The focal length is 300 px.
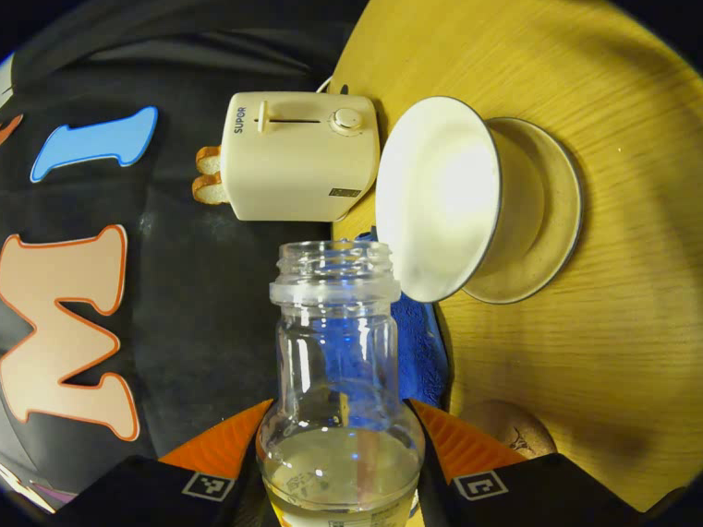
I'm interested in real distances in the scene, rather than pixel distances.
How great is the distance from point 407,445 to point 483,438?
0.033 metres

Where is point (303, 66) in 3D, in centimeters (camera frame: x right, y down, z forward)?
(-10.3, -52.3, 53.6)

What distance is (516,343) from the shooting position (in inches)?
5.72

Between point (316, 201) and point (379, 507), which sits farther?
point (316, 201)

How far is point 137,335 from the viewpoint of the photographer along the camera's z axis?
34.9cm

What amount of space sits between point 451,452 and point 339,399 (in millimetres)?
48

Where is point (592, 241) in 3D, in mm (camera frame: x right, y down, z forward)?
(111, -14, 102)

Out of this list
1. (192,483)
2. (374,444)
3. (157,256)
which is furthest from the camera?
(157,256)

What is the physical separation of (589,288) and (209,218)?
0.465 metres

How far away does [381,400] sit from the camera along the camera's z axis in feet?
0.296

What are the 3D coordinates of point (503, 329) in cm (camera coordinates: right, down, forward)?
(9.2, 4.3, 15.6)

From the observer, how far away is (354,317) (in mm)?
88

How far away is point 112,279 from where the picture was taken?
0.340m

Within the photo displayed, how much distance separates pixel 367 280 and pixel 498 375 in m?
0.130

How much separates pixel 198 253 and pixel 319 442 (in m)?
0.405

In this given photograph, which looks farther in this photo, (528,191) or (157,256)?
(157,256)

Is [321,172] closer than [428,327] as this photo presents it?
No

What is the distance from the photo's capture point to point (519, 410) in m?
0.132

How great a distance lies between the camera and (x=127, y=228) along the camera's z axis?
0.362 m

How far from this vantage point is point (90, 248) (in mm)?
330

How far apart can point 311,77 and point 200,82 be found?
0.243 metres

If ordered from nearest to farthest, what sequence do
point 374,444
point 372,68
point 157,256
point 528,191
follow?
point 374,444 < point 528,191 < point 372,68 < point 157,256

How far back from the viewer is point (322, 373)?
8.7 cm
